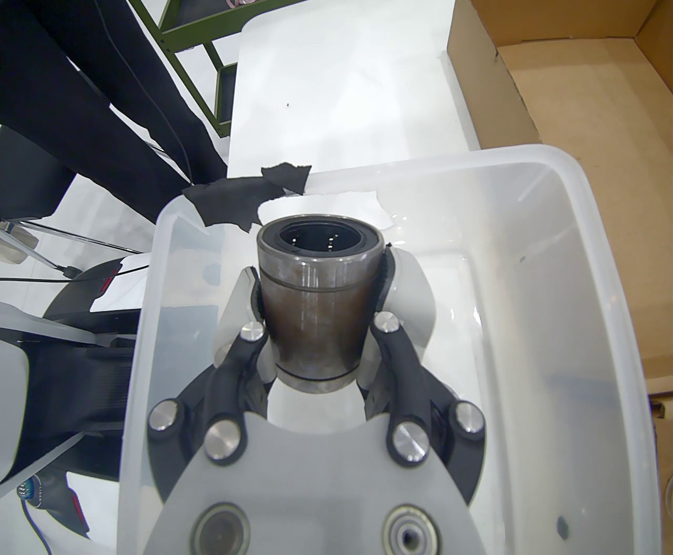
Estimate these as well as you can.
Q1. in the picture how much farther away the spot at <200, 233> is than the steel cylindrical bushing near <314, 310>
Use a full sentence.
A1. The difference in camera distance, the spot at <200, 233> minus the steel cylindrical bushing near <314, 310>, is 5.3 cm.

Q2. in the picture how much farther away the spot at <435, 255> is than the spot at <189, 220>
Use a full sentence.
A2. The difference in camera distance, the spot at <435, 255> minus the spot at <189, 220>, is 5.0 cm.

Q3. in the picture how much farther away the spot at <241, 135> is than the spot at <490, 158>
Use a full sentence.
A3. The difference in camera distance, the spot at <241, 135> minus the spot at <490, 158>, is 17.0 cm.

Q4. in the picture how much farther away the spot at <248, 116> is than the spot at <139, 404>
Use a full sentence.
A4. The difference in camera distance, the spot at <248, 116> minus the spot at <139, 404>, is 17.6 cm.

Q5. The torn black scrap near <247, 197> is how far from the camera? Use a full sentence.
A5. The distance between the lens and the torn black scrap near <247, 197> is 12.1 cm.

